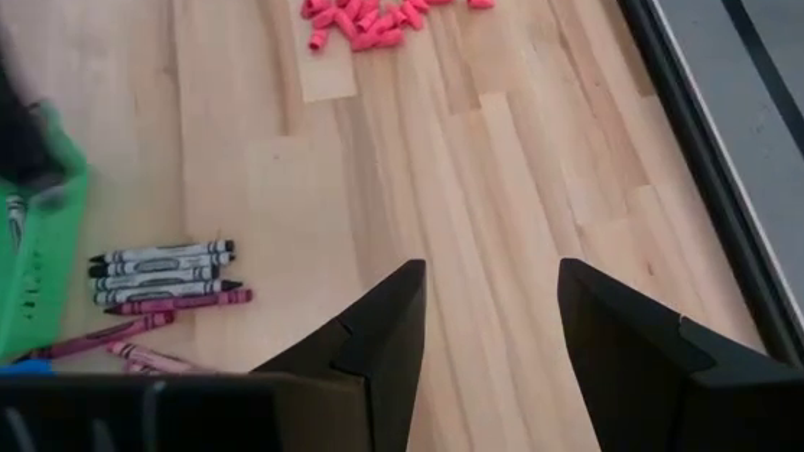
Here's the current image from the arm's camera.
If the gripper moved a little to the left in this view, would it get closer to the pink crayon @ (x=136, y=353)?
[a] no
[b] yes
b
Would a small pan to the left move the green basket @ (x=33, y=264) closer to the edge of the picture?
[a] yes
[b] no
b
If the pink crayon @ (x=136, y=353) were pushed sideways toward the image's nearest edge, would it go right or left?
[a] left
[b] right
a
